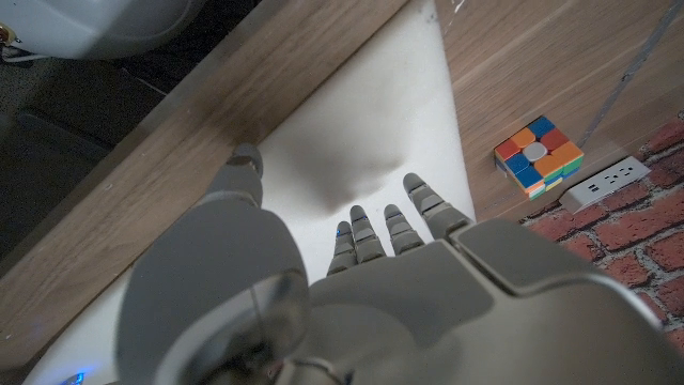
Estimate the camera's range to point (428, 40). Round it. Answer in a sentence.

Along the camera's viewing axis, point (428, 40) is 14 centimetres out.

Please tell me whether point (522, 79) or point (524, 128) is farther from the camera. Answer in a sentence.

As for point (522, 79) and point (524, 128), the farther away is point (524, 128).

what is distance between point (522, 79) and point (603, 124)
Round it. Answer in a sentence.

The distance of point (522, 79) from point (603, 124) is about 26 centimetres.

